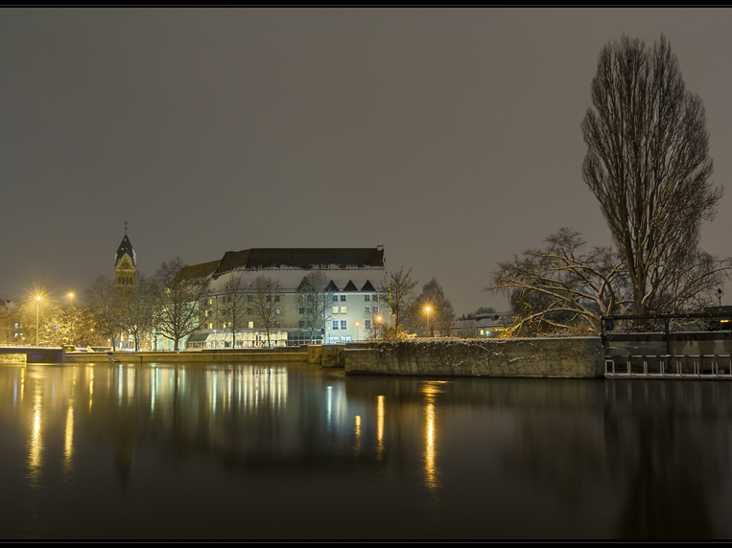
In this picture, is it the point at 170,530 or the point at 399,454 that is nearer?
the point at 170,530

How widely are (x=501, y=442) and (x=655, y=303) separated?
23.5 m

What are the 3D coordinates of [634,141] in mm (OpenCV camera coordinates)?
(13685, -6779, 32358)

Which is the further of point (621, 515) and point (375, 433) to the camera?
point (375, 433)

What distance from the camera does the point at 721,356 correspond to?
25079mm

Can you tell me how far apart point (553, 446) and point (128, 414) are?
34.8 ft

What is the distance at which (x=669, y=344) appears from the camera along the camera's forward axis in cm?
2594

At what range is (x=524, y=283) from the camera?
34.3m

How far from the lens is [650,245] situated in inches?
1216

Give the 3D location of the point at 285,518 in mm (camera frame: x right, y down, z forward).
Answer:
(-865, 2622, 6586)

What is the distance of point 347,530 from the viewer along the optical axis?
6.24 meters

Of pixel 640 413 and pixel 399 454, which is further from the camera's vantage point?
pixel 640 413

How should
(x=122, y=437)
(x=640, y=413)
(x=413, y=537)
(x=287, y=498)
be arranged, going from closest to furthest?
(x=413, y=537)
(x=287, y=498)
(x=122, y=437)
(x=640, y=413)

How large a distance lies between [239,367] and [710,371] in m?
34.4

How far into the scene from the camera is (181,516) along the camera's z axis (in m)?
6.61

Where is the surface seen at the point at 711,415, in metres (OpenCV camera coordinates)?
(7.74, 3.18, 14.32)

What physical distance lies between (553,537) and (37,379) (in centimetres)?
3356

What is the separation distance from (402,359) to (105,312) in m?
58.0

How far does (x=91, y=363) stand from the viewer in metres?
64.6

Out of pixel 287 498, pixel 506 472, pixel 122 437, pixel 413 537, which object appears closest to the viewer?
pixel 413 537

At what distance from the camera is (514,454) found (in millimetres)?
9987

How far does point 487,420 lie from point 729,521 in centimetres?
754

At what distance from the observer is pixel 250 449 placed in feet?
34.3
